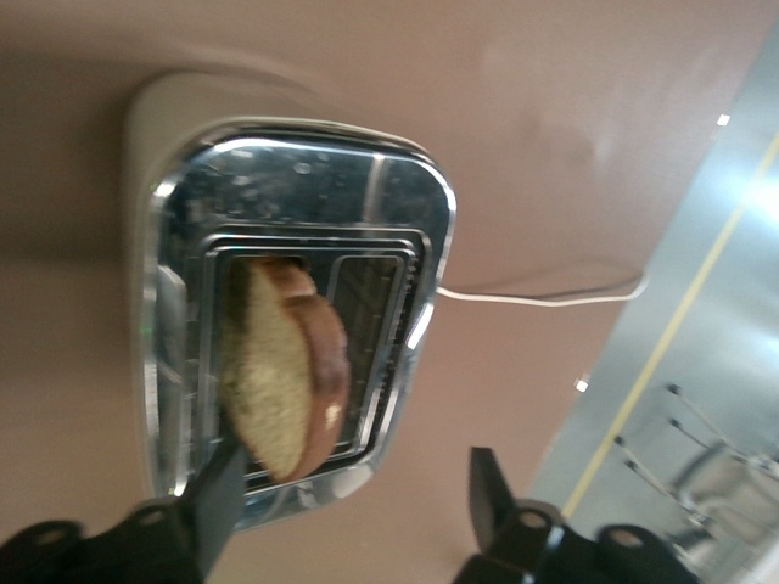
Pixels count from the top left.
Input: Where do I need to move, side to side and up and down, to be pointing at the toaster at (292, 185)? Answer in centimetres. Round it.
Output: left: 3; up: 10
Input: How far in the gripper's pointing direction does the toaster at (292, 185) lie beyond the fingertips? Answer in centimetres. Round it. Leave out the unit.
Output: 5
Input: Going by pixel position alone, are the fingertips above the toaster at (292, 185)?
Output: no
